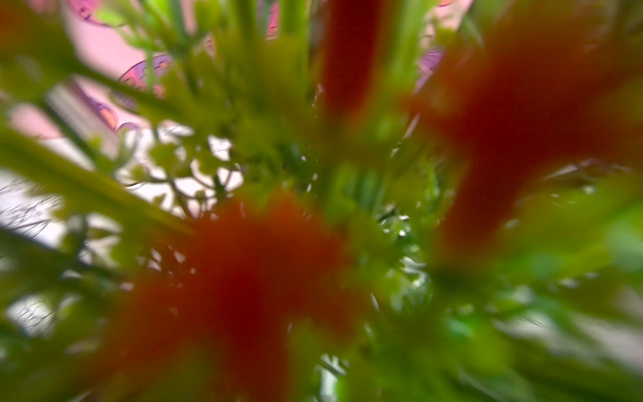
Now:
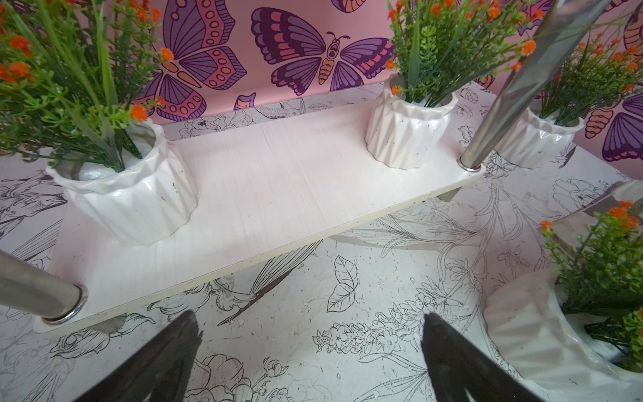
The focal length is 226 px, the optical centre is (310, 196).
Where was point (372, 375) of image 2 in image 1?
out of view
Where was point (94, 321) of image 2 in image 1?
out of view
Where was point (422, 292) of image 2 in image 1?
out of view
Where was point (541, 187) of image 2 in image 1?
out of view
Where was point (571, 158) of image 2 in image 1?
out of view
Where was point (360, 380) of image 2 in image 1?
out of view
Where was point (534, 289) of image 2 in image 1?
out of view
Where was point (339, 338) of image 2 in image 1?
out of view
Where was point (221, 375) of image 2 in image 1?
out of view
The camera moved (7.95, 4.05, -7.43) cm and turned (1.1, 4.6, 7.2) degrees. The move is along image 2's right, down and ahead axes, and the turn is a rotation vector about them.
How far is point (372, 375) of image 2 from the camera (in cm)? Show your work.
Match in image 1: out of view, so can't triangulate
Estimated depth: about 22.2 cm
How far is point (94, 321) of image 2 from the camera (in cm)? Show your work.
Match in image 1: out of view, so can't triangulate
Estimated depth: about 19.2 cm
